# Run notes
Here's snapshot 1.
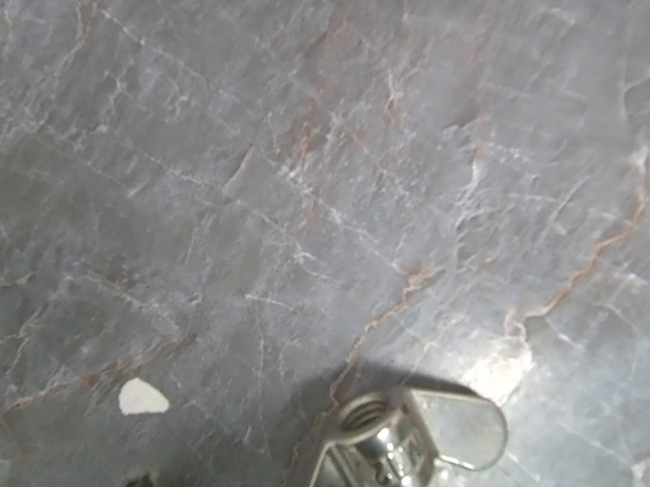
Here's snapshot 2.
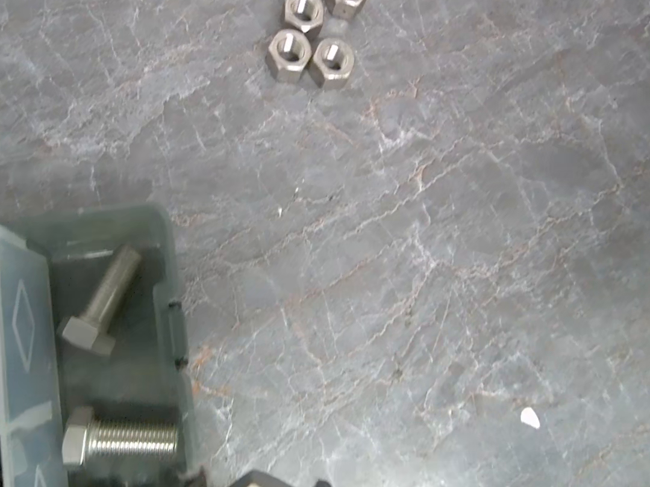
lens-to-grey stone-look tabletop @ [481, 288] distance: 10.2 inches.
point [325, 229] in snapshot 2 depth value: 9.3 inches.
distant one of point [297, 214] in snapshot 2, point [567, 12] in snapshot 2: Point [567, 12] in snapshot 2.
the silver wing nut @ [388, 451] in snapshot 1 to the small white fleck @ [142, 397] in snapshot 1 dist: 2.3 inches.
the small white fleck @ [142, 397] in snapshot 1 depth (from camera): 3.6 inches.
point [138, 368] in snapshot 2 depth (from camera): 7.5 inches.
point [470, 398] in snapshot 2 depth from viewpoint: 9.5 inches.
